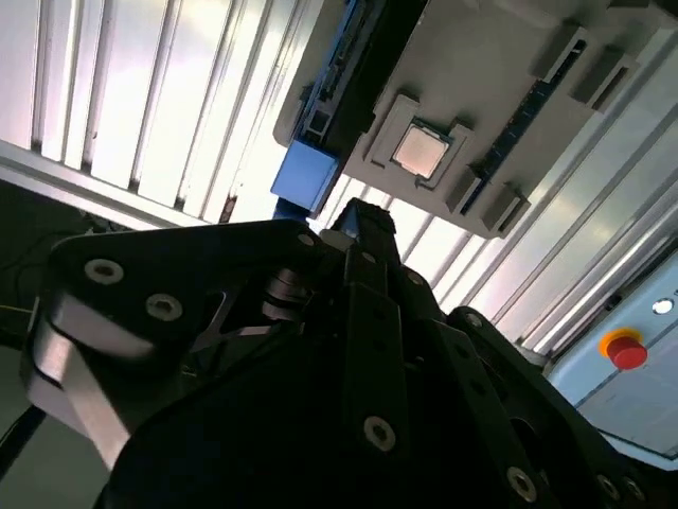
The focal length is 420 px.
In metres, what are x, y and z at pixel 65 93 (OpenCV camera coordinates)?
(-0.208, -0.122, 0.318)

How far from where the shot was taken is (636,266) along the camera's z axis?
1.250ft

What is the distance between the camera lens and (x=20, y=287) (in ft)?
4.871

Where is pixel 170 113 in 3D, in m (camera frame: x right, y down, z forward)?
(-0.130, -0.107, 0.324)

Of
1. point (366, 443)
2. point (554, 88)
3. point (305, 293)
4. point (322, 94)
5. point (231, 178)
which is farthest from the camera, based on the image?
point (231, 178)

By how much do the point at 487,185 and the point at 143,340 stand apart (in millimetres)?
290

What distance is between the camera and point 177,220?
1.218ft

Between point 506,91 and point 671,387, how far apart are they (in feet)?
1.145

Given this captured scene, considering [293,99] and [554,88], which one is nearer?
[554,88]

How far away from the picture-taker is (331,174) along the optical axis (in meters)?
0.176

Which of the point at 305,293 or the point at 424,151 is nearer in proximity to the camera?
the point at 305,293

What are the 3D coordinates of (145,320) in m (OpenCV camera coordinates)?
(-0.032, 0.011, 0.069)

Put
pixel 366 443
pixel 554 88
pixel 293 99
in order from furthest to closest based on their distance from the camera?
pixel 293 99 > pixel 554 88 > pixel 366 443

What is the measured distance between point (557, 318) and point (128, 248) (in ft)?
1.408

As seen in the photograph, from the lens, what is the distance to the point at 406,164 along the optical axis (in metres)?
0.321

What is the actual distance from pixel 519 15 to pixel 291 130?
0.563 feet

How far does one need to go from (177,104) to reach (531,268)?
1.099 ft

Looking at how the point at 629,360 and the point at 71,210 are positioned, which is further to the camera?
the point at 71,210

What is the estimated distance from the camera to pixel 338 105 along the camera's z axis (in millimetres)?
166

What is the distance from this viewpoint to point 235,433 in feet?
0.206

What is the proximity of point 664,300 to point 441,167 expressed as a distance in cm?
23.2

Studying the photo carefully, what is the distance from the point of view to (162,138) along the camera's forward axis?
335 mm

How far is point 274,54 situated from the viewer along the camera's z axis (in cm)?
30.0
